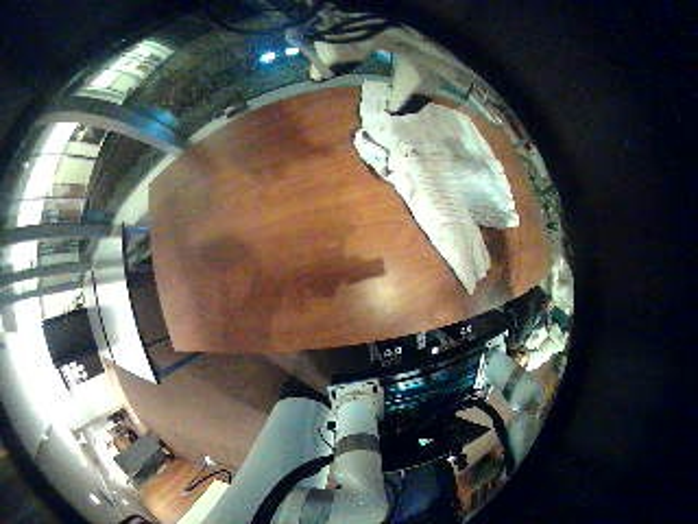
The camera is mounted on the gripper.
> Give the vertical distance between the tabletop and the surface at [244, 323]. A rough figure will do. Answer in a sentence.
Measured up from the tabletop, the surface at [244, 323] is at 0mm.
